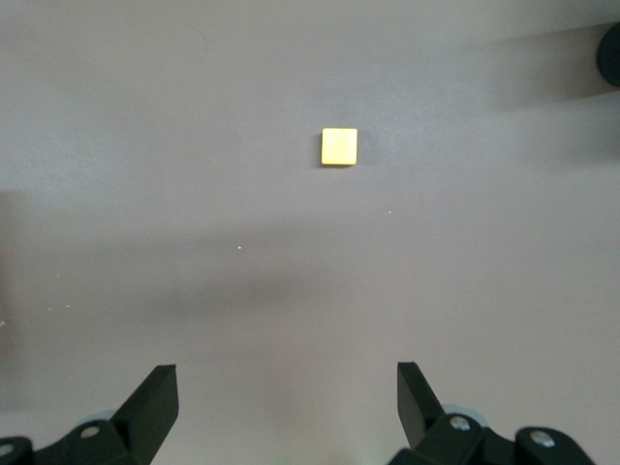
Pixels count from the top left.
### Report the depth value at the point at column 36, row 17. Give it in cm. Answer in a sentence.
In camera coordinates, the point at column 36, row 17 has a depth of 55.5 cm.

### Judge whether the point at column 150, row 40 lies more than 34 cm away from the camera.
Yes

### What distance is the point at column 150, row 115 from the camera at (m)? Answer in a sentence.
The point at column 150, row 115 appears at a camera distance of 0.575 m.

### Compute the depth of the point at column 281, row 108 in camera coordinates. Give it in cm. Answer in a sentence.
The point at column 281, row 108 has a depth from the camera of 56.9 cm.

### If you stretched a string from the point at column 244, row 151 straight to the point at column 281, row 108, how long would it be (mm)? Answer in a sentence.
The distance of the point at column 244, row 151 from the point at column 281, row 108 is about 86 mm.

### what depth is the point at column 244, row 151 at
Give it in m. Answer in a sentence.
The point at column 244, row 151 lies at roughly 0.581 m from the camera.

